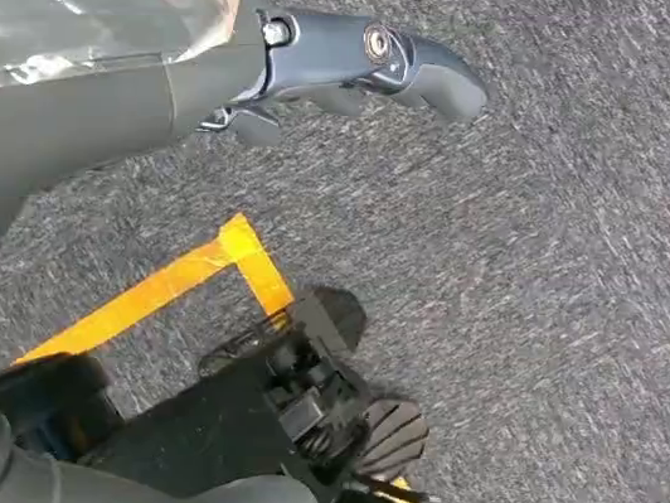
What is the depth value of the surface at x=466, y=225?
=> The depth is 56.0 cm.
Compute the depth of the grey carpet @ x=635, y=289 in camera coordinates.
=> That's 54.9 cm.
